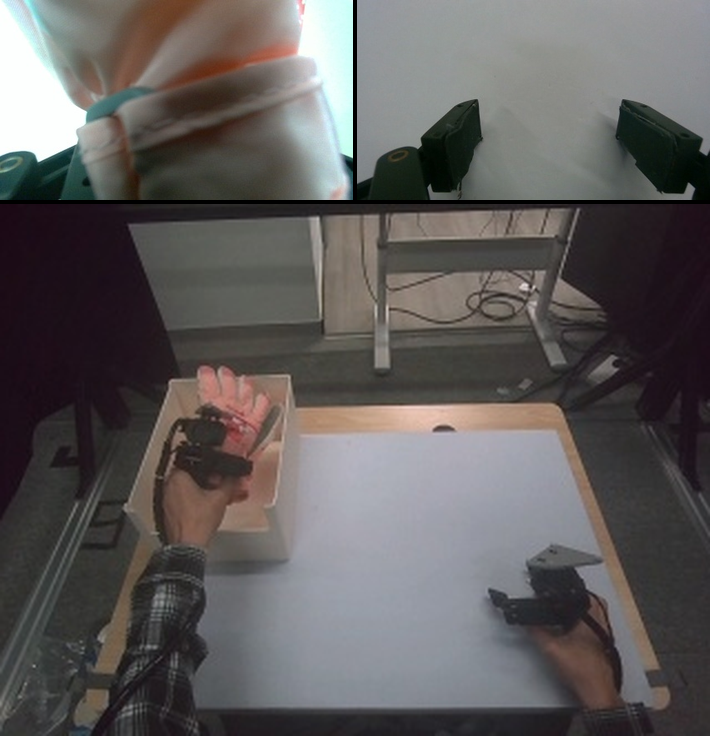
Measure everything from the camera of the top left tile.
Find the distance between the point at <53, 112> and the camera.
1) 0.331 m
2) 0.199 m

2)

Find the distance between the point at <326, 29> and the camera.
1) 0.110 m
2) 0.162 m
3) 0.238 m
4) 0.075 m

3)

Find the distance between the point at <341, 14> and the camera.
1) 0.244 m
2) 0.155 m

1)

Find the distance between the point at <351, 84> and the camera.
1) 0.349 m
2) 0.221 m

2)

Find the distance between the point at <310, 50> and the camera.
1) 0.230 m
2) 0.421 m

1)

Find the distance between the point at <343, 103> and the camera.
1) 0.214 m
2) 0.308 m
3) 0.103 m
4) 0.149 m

1)

